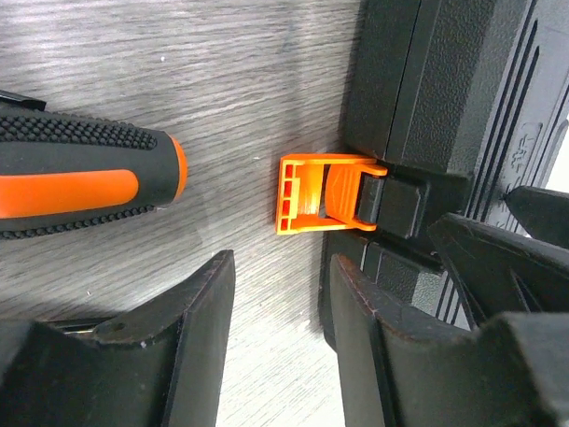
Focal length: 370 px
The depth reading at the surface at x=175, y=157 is 10.8 cm.
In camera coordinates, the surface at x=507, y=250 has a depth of 12.7 cm.
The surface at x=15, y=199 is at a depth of 7.9 cm.
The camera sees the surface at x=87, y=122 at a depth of 9.3 cm.
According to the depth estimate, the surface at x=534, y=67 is 15.0 cm from the camera.
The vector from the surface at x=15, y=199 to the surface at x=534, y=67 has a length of 18.6 cm.
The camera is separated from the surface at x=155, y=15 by 11.2 cm.
